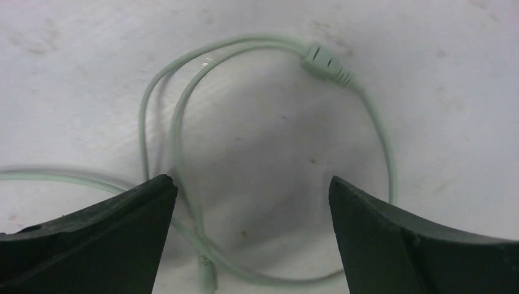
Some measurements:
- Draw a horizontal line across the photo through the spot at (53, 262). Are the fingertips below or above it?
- In the photo, the fingertips are above the spot at (53, 262).
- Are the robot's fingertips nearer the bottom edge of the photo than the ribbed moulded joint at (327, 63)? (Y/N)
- Y.
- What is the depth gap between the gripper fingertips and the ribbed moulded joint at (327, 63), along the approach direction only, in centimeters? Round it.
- The ribbed moulded joint at (327, 63) is 5 cm ahead.
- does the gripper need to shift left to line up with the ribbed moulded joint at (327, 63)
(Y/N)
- N
